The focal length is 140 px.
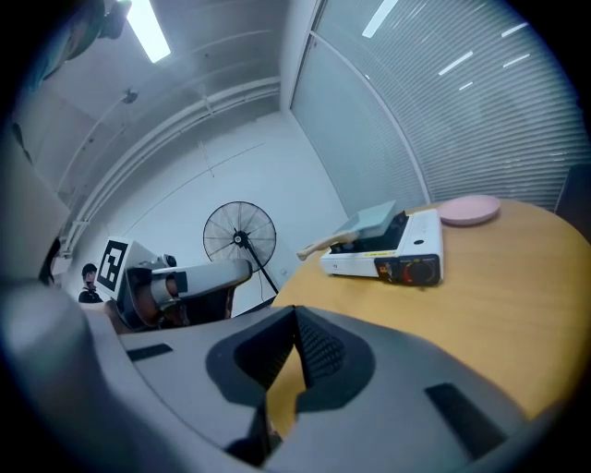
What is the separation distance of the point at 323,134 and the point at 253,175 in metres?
1.04

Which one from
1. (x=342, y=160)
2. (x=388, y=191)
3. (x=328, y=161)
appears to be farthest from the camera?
(x=328, y=161)

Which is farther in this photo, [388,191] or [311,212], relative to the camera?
[311,212]

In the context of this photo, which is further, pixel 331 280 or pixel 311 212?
pixel 311 212

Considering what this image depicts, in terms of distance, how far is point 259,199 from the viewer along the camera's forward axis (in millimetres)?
1787

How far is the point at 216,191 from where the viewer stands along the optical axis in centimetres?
173.6

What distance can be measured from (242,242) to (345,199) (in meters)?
1.31

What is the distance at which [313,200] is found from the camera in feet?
6.00

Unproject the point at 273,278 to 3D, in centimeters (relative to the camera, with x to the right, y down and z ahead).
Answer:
(-30.6, 58.2, 182.0)

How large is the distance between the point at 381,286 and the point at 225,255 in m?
1.50

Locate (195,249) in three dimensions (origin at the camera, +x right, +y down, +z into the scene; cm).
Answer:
(-142.0, 20.3, 170.4)

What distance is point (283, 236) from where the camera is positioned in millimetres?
1822

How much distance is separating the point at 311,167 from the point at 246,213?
1.09 meters

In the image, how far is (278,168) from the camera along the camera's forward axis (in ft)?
5.93

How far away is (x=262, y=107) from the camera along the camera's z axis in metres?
1.77

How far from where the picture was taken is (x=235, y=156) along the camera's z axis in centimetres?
177.2

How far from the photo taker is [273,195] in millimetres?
1799

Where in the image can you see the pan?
(375, 219)
